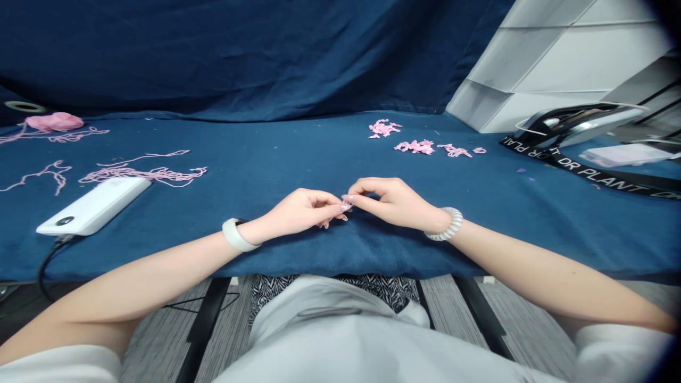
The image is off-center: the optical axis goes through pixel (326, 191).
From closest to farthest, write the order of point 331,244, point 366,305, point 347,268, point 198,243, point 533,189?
point 198,243 → point 347,268 → point 331,244 → point 366,305 → point 533,189

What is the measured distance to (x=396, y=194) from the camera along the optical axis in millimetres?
192

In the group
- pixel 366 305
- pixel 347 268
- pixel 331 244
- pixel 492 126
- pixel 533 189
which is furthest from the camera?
pixel 492 126

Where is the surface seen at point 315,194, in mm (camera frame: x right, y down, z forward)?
(-15, 6, 223)

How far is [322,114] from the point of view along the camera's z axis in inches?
24.81

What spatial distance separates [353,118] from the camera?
60.3cm

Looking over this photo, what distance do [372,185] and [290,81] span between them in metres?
0.54

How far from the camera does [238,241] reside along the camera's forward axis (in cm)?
19.6

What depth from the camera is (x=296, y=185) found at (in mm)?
339

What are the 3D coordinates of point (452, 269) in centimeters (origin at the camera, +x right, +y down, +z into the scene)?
(16.3, 13.6, 21.7)

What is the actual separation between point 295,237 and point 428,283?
952 millimetres

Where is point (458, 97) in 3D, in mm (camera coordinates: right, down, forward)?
(438, -413, 556)

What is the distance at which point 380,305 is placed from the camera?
0.986 feet

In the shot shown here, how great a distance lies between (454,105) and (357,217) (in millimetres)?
673

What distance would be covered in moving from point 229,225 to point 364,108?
0.69 meters

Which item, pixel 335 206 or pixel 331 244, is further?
pixel 331 244

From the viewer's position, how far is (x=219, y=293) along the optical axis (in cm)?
31.6

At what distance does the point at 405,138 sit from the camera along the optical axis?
1.578ft

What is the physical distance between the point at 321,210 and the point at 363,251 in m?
0.10

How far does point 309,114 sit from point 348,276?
0.66 meters

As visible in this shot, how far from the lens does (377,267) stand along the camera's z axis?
0.723 ft

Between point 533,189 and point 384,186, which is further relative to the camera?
point 533,189

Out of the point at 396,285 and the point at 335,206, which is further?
the point at 396,285
